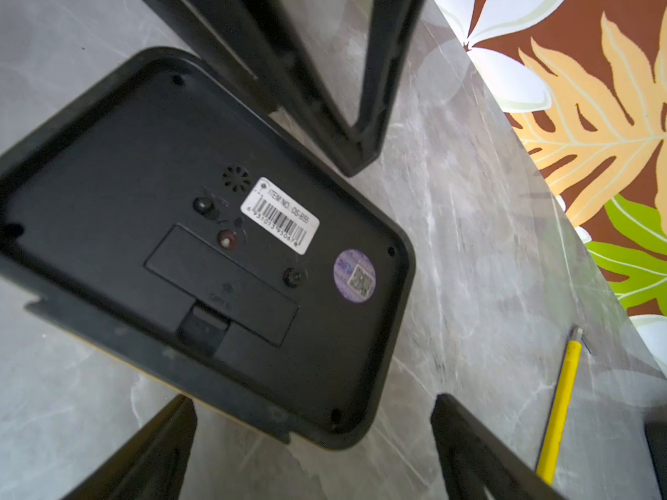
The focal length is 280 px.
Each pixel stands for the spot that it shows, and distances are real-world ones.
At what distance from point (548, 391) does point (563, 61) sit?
0.314 m

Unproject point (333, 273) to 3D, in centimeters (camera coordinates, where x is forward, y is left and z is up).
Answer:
(12.5, 0.0, -1.0)

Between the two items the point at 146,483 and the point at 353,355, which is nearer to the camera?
the point at 146,483

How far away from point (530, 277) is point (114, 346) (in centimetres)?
31.9

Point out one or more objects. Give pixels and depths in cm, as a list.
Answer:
- alarm (184,243): 9.7 cm

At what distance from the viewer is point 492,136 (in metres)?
0.312

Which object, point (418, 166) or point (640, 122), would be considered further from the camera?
point (640, 122)

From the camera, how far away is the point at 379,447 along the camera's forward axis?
156 millimetres

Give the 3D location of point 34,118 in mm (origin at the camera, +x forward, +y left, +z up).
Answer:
(111, 129, 53)

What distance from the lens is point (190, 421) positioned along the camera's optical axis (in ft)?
0.291

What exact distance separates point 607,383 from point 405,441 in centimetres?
26.5

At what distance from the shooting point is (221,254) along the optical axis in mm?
103

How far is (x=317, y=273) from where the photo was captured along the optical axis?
12.1 centimetres

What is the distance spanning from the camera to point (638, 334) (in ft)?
1.197

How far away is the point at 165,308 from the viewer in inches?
3.53

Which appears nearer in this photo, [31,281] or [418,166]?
[31,281]

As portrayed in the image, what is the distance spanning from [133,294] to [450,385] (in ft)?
0.627

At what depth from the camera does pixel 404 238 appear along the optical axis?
14.7 cm
